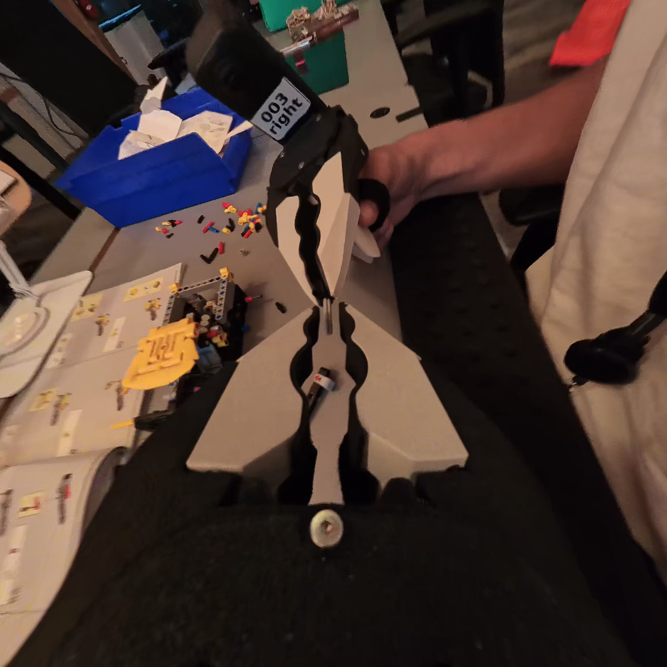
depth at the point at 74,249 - 55.2cm
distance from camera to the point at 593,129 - 19.0cm
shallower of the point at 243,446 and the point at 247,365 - the point at 243,446
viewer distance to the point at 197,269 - 39.9cm
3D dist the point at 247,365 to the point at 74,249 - 69.0cm
